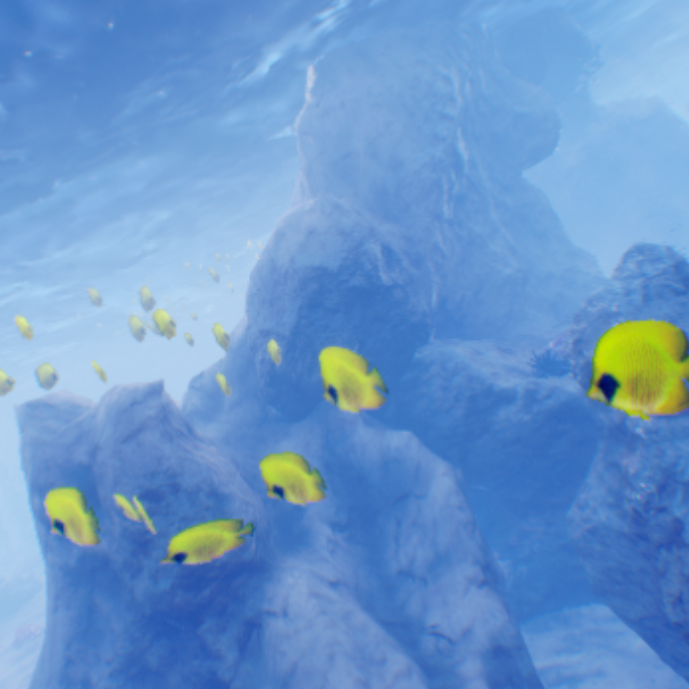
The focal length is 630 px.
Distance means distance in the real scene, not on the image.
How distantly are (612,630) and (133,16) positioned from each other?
14.3m

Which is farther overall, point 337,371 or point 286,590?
point 286,590

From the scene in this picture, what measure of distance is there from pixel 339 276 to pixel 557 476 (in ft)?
18.7

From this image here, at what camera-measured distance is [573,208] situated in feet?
103

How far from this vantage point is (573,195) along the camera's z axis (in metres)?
31.2

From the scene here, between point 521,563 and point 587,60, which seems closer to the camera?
point 521,563

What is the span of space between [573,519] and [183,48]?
11772 mm

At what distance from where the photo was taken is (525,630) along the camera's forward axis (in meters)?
13.4

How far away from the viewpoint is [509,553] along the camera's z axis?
14.3 meters

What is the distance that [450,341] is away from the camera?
1439 cm

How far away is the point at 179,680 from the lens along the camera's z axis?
10014mm

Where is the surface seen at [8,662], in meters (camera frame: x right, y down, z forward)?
(-11.40, 10.66, 20.96)

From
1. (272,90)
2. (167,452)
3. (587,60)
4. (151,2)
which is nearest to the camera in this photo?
(167,452)

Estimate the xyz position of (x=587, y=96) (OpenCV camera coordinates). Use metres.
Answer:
(10.43, -11.08, 28.90)

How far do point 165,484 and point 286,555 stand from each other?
8.76 feet

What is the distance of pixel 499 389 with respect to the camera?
1274 cm

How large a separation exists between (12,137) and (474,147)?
12833 millimetres

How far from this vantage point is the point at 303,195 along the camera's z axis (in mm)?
18037

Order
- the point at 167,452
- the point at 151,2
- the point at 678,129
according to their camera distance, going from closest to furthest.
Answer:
the point at 167,452
the point at 151,2
the point at 678,129

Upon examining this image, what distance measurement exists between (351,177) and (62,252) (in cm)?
1323

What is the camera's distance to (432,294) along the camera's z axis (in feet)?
47.7

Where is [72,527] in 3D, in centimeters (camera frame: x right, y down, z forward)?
(-230, 152, 519)

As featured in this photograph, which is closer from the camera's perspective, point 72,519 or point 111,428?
point 72,519
